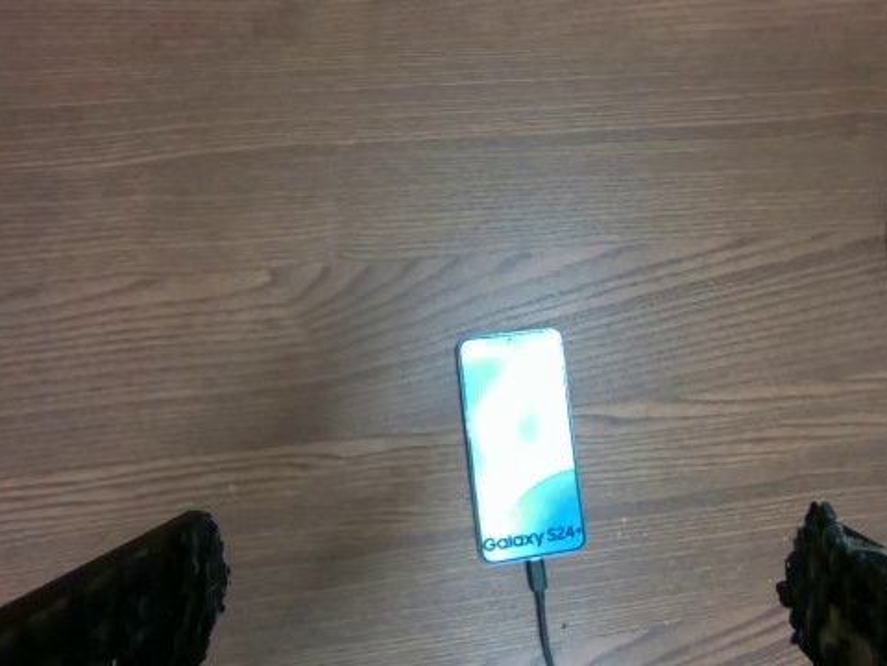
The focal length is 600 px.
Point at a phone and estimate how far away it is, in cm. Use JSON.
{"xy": [518, 417], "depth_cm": 42.8}
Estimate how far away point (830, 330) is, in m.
0.484
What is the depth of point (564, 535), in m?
0.422
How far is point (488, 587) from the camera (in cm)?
41.9
